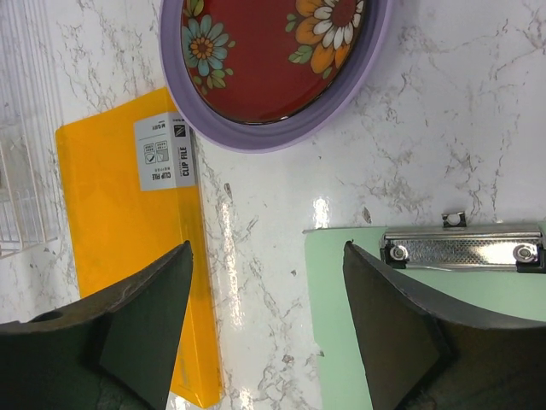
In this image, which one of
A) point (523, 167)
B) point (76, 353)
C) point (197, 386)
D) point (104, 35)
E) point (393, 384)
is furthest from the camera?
point (104, 35)

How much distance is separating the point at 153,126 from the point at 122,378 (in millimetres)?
277

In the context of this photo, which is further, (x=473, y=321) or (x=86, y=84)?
(x=86, y=84)

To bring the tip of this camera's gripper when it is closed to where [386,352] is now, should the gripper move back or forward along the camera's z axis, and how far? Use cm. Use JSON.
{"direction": "back", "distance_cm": 5.5}

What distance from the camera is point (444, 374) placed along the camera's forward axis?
63 mm

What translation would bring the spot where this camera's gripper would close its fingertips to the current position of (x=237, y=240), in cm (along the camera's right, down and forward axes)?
(-3.0, 1.1, 16.2)

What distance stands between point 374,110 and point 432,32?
5.8 cm

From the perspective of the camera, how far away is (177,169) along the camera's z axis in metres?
0.313

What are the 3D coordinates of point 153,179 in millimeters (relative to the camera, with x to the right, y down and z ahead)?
(-116, -26, 328)

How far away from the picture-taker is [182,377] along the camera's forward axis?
1.142ft

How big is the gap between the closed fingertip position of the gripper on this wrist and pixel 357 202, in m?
0.123

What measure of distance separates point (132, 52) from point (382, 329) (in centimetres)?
36.9

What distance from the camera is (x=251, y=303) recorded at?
0.312 metres

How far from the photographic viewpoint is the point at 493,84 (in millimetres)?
199

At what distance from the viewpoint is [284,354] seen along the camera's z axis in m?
0.300

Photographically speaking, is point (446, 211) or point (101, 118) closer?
point (446, 211)

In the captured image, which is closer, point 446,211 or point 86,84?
point 446,211

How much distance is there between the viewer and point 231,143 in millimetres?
268

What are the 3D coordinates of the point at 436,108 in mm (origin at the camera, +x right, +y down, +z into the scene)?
(108, -63, 216)

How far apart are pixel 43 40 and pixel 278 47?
14.34 inches

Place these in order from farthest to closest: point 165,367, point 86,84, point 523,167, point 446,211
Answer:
1. point 86,84
2. point 446,211
3. point 523,167
4. point 165,367

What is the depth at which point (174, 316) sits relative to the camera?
121 millimetres

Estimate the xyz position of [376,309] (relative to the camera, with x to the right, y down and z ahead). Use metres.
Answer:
(0.033, 0.032, 0.103)

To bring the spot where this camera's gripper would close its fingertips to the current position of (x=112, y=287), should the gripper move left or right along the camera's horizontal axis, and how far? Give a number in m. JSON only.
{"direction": "left", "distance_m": 0.045}

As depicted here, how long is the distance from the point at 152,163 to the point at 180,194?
0.045 m

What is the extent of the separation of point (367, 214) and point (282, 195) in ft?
0.235

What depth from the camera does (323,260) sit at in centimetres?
26.7
